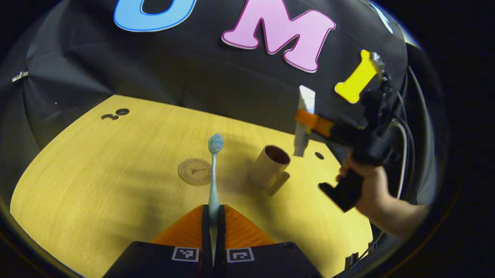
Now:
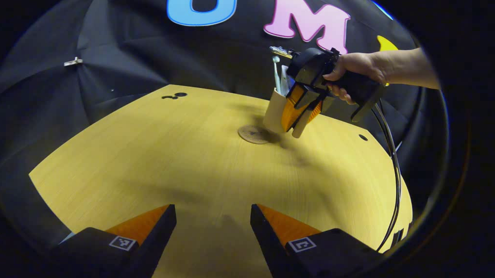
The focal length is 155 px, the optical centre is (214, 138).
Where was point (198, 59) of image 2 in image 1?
[143, 70]
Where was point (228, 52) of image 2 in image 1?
[177, 63]
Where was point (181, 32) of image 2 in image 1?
[127, 38]
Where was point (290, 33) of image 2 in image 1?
[254, 43]
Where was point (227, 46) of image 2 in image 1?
[176, 55]
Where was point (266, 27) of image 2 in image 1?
[225, 34]
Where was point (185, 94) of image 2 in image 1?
[127, 111]
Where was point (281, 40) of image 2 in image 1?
[241, 52]
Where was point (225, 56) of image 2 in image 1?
[172, 66]
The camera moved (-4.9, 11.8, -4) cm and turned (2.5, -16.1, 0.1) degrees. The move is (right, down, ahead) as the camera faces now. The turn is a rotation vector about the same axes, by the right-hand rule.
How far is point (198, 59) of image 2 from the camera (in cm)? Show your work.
In image 1: (143, 70)
Lens distortion: too large to triangulate
Estimated depth ≈ 58.2 cm
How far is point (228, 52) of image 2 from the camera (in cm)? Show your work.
In image 1: (177, 63)
Lens distortion: too large to triangulate
Estimated depth ≈ 52.8 cm
